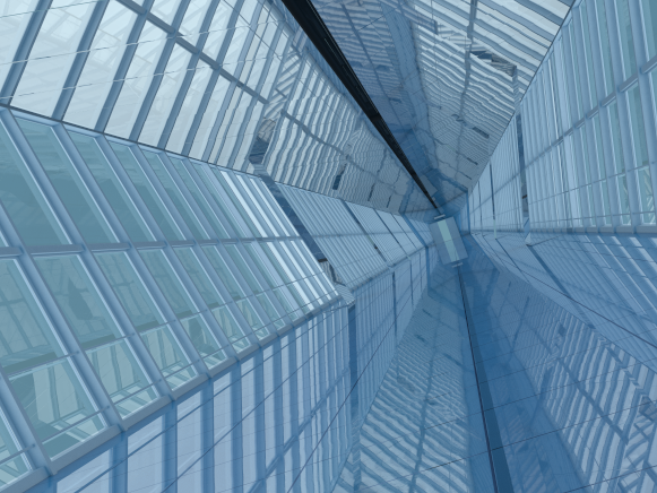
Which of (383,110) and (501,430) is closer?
(501,430)

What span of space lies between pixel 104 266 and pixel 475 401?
25.9m

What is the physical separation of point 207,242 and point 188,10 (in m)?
11.3

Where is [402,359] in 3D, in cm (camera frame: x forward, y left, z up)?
(939, -65, -96)

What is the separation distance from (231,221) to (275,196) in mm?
12946

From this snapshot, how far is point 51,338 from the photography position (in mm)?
31322

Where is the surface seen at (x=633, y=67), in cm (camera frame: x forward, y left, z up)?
(2683, -842, 489)

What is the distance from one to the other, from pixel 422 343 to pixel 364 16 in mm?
3998

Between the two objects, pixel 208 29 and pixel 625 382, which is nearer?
pixel 625 382

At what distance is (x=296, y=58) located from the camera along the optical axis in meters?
12.7

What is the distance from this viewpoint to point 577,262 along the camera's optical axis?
46.2 feet

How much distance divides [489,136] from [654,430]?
40767 millimetres

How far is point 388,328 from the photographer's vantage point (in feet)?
44.3

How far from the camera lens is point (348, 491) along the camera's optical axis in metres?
4.79

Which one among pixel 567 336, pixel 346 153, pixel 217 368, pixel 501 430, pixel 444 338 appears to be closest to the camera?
pixel 501 430

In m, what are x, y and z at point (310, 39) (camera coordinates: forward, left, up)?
(11.63, 0.20, 2.49)

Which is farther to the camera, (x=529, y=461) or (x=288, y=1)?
(x=288, y=1)

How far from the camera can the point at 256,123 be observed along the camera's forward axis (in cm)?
1890

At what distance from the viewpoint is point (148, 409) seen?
12401 mm

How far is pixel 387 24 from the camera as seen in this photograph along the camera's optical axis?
1277 centimetres

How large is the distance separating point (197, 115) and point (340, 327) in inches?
169

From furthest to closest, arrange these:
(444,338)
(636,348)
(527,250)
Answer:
(527,250)
(444,338)
(636,348)

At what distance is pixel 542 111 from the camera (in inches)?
980
